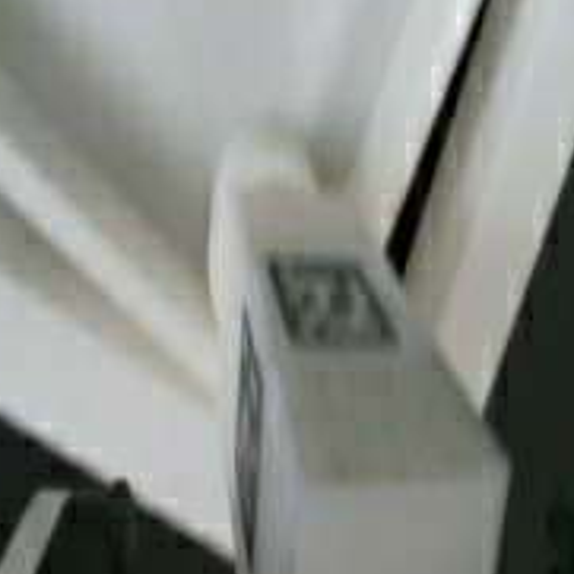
> How long would a straight line from the point at (413,378) to the point at (7,45) be (m)?
Estimated: 0.122 metres.
> From the camera, how far is the point at (52,436) (m)?
Maybe 0.140 metres.
> Estimate depth: the point at (7,45). Give it in m.
Maybe 0.142 metres.
> I want to know how far the point at (404,153) is from the camera. Give it in m.
0.142 metres or so.
> How far does the camera sit from the point at (39,74) (m)?
Around 0.144 metres.
> Measure how far the point at (52,436) and the point at (39,74) are from each other. Give it in m.
It's about 0.057 metres.
